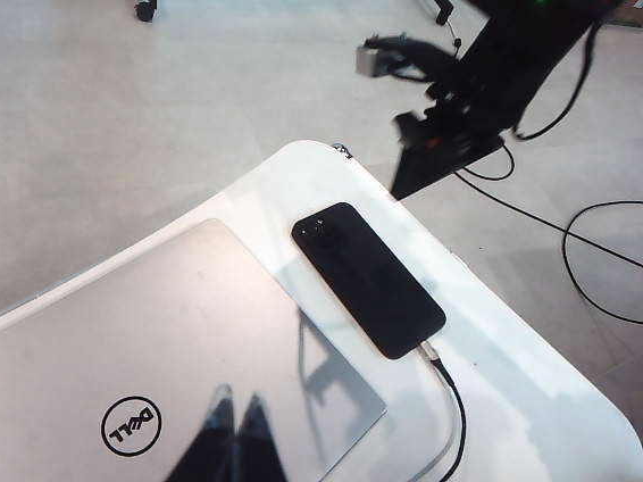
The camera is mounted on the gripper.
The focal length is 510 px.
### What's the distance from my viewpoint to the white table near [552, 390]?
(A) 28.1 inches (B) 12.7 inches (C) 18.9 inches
C

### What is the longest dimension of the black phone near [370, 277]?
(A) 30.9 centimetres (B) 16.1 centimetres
B

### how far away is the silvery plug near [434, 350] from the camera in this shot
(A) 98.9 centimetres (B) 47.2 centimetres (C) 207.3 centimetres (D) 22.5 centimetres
B

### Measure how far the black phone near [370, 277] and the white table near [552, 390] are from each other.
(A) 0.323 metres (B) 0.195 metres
B

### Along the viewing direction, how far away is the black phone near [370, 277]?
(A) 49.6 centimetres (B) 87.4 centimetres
A

